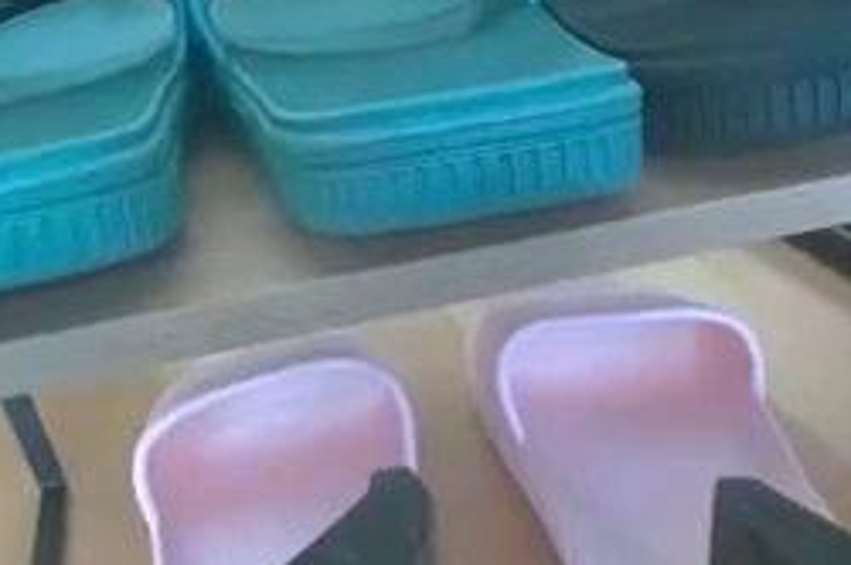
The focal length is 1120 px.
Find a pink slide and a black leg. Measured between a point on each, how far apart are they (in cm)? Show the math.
Pink slide: pixel (267, 440), depth ≈ 39.2 cm
Black leg: pixel (49, 542), depth ≈ 41.5 cm
Difference in the image plane ≈ 9.5 cm
Depth difference = 41.5 − 39.2 = 2.3 cm
Straight-line distance = √(difference in the image plane² + depth difference²) = √(9.5² + 2.3²) = 9.8 cm
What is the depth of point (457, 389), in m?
0.495
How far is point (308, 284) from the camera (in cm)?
23.1
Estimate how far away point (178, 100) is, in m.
0.288
